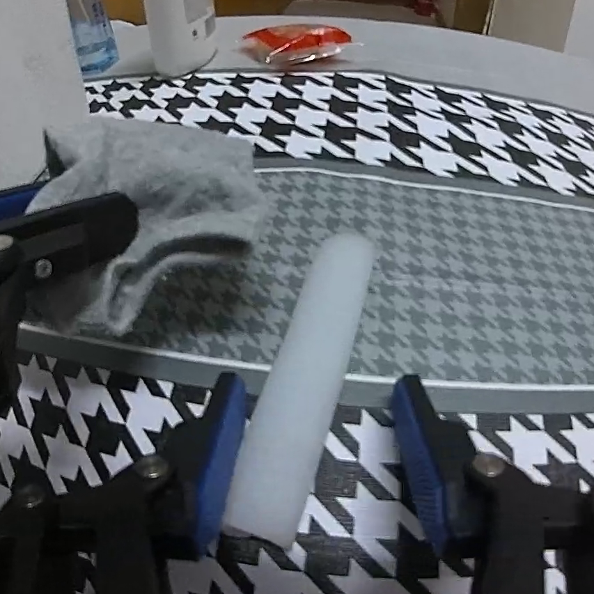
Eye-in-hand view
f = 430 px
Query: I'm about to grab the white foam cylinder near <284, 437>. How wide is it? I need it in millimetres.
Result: Approximately 21 millimetres.
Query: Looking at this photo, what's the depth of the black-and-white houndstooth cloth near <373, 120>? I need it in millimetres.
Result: Approximately 238 millimetres.
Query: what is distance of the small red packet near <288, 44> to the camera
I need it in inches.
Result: Maybe 10.7 inches.
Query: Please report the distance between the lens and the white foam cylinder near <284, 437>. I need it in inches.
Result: It's roughly 4.3 inches from the lens.
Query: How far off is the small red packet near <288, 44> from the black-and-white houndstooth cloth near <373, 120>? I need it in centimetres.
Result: The distance is about 9.6 centimetres.
